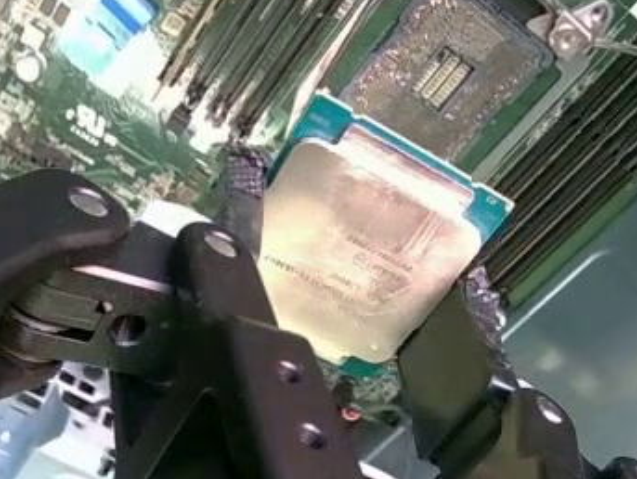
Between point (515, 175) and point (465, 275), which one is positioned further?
point (515, 175)

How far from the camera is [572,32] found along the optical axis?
25.4 centimetres

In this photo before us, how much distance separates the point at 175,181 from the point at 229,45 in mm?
57

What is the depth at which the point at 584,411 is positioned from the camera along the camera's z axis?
9.78 inches

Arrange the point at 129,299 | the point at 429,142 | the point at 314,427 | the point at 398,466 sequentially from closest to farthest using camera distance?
1. the point at 314,427
2. the point at 129,299
3. the point at 429,142
4. the point at 398,466

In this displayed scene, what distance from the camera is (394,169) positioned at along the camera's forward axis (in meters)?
0.14

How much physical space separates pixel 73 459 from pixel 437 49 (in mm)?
188

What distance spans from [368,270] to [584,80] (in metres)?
0.16

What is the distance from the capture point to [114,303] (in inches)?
3.94

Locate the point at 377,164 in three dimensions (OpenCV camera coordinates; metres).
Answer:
(0.011, -0.014, 0.138)

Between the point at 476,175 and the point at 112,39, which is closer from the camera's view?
the point at 112,39

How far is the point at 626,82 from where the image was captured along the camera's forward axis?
0.27 metres

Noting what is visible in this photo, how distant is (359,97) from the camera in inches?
10.45

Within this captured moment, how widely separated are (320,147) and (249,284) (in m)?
0.04

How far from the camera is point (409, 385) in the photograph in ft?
0.49

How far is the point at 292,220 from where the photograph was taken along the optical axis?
141mm

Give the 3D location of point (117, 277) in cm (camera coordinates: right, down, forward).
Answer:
(-2.7, 0.5, 9.9)

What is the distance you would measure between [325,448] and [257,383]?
0.01m

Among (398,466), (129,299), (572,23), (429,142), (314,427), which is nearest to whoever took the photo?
(314,427)

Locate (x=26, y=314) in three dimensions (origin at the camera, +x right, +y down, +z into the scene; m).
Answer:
(-0.039, 0.010, 0.097)

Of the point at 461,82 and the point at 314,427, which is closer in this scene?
the point at 314,427

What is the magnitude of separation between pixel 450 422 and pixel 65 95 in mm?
198

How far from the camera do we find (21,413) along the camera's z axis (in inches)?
11.81
